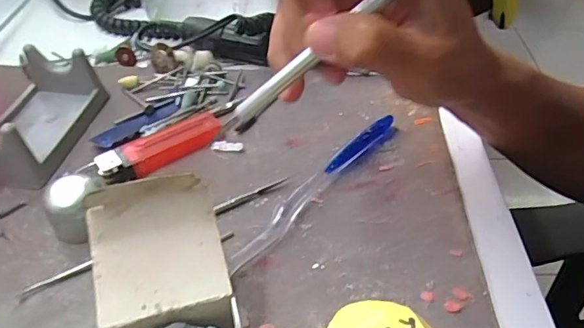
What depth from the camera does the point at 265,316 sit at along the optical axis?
0.782ft

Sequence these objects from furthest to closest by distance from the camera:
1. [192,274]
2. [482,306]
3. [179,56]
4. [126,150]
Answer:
1. [179,56]
2. [126,150]
3. [482,306]
4. [192,274]

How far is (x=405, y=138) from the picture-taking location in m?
0.327

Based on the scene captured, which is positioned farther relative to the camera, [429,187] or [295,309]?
[429,187]

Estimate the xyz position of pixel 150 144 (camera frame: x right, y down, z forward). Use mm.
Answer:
(-89, -12, 315)

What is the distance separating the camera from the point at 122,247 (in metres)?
0.213

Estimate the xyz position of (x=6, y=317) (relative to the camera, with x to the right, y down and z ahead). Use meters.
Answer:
(-0.135, 0.073, 0.242)

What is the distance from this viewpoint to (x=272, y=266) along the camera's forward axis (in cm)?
25.9

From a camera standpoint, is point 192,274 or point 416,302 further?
point 416,302

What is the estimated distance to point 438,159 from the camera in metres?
0.312

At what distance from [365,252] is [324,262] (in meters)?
0.023

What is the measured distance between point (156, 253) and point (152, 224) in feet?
0.043

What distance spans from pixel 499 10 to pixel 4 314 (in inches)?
50.41

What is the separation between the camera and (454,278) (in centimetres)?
25.0

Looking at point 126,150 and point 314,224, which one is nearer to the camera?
point 314,224

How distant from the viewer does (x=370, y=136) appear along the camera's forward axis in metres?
0.315

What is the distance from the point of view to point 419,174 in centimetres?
30.4

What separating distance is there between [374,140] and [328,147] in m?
0.031

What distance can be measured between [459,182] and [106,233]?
203 mm

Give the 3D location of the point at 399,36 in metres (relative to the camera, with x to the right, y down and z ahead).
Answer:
(0.041, -0.049, 0.183)

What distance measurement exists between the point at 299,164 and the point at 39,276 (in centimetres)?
15.6

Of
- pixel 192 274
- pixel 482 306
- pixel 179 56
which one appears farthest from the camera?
pixel 179 56

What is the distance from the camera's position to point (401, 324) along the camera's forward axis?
7.82 inches
